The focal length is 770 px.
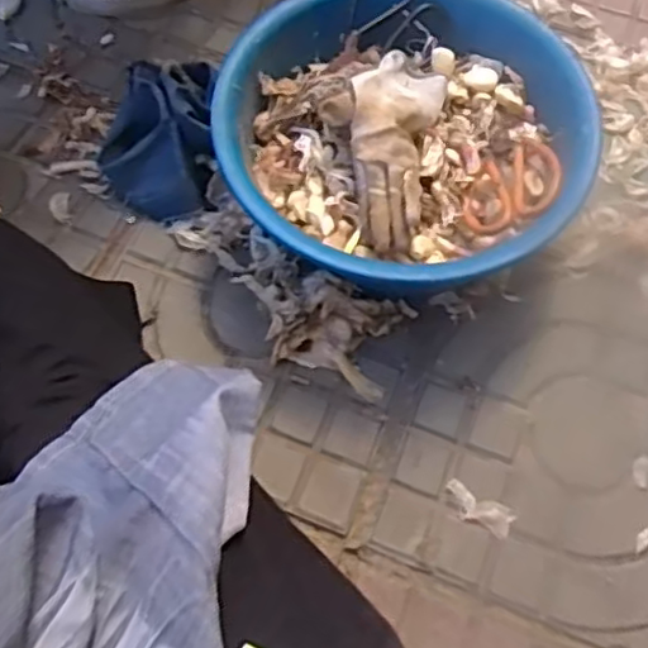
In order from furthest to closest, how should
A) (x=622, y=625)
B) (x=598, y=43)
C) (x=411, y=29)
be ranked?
(x=598, y=43) > (x=411, y=29) > (x=622, y=625)

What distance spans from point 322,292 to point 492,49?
0.31 m

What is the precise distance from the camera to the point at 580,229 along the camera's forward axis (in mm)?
762

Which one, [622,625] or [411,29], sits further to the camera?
[411,29]

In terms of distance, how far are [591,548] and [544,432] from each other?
0.312ft

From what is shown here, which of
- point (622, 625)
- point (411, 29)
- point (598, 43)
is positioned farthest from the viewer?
point (598, 43)

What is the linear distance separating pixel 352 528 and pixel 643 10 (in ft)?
2.23

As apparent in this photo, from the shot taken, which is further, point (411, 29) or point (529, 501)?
point (411, 29)

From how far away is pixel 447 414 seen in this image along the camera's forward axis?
70.6 cm

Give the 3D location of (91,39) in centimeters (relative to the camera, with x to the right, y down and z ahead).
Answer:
(-26.7, -33.1, 87.4)

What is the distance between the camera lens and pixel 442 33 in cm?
76.7

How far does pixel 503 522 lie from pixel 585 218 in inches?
11.98

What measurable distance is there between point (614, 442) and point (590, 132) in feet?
0.88

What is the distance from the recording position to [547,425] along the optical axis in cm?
69.4

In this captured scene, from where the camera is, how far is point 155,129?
74.8 centimetres

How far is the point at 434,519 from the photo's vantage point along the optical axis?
67.4 centimetres

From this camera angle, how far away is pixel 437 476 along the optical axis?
0.69 metres

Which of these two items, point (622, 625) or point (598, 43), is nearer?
point (622, 625)

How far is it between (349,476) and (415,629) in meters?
0.12

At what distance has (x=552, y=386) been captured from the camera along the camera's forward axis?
706mm

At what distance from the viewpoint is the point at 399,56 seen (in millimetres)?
717

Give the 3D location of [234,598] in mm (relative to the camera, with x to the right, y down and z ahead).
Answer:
(-41, 130, 431)

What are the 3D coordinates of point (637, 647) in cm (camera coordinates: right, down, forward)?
(23.9, 23.5, 62.9)
